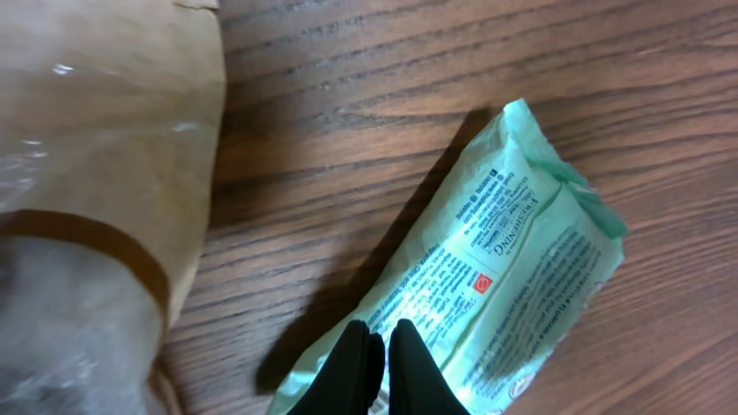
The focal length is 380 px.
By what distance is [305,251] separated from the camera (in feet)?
0.387

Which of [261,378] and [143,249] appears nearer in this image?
[143,249]

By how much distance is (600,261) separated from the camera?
0.122m

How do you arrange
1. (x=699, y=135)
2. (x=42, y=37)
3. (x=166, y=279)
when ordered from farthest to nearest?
(x=699, y=135)
(x=166, y=279)
(x=42, y=37)

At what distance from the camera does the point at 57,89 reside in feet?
0.239

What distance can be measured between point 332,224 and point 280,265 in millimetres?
21

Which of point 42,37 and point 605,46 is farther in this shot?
point 605,46

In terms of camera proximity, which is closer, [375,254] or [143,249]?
[143,249]

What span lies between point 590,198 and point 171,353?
0.141m

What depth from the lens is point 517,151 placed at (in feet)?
0.349

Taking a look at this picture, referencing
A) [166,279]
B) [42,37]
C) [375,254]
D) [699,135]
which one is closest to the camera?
[42,37]

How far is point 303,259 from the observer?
0.119 m

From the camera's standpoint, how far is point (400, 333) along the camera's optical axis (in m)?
0.082

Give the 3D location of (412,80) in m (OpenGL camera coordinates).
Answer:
(0.012, 0.038, -0.111)

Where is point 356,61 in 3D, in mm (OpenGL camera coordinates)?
(-4, 41, -104)

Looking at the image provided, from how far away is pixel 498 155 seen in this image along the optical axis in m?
0.104

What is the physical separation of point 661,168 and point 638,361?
4.23 inches

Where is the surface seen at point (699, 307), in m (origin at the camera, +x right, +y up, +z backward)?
(0.176, -0.053, -0.198)

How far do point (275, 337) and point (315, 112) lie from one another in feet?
0.244

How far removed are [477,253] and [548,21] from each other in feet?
0.254

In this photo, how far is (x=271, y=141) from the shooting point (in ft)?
0.342

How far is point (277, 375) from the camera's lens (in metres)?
0.130
